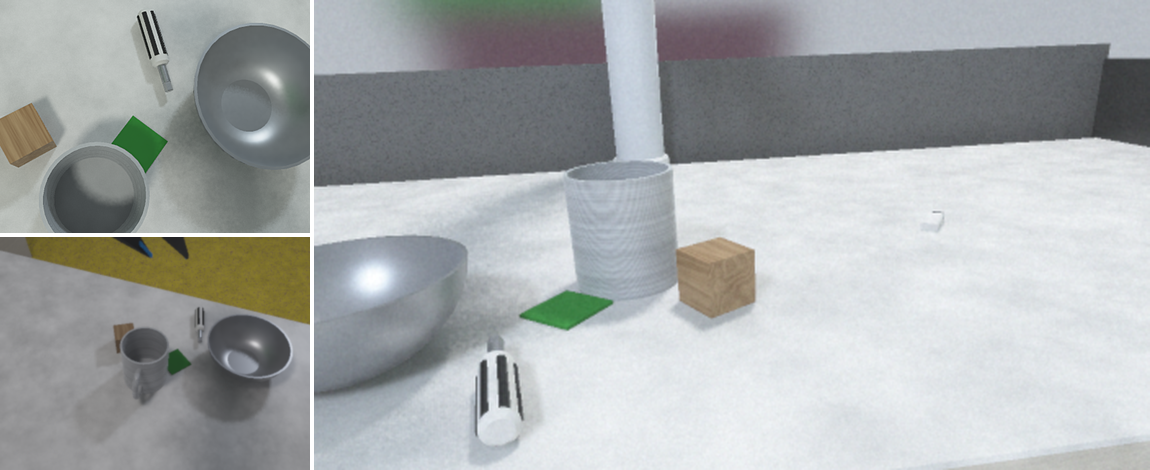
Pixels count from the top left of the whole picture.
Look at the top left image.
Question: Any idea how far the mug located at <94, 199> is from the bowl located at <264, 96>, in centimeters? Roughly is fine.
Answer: 22

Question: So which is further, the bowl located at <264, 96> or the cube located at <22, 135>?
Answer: bowl

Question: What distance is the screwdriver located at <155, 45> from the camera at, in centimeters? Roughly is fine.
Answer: 40

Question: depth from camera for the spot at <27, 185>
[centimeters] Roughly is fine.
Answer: 37

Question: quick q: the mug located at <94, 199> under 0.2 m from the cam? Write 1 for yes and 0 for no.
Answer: 0

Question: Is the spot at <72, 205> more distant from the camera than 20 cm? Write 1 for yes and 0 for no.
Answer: 1

